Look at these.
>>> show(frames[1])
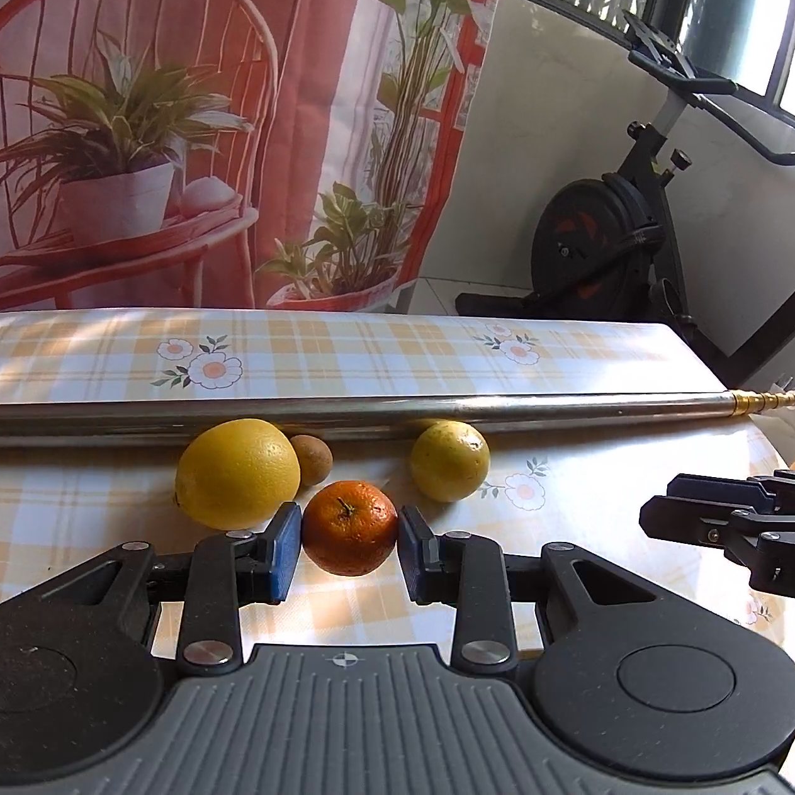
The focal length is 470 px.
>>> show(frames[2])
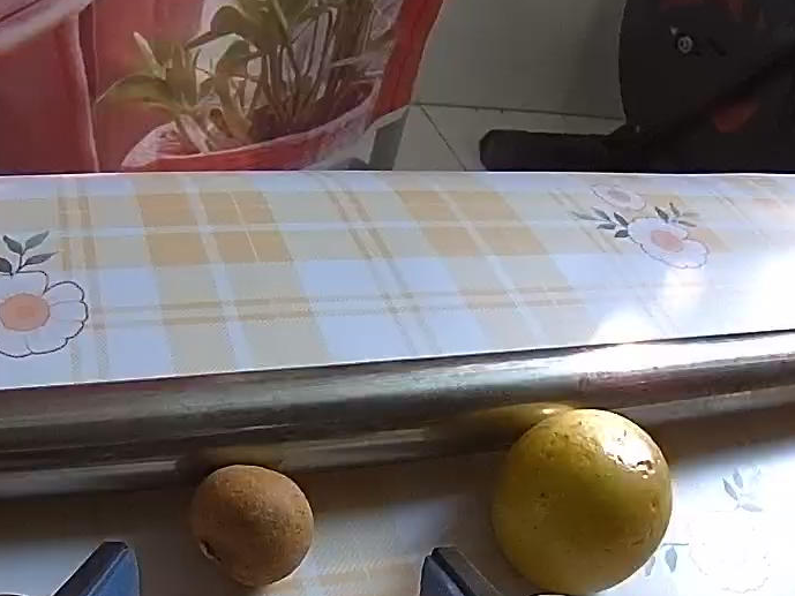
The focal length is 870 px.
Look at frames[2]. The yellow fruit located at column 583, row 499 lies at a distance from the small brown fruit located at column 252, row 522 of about 79 mm.
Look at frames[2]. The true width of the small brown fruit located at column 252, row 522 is 30 mm.
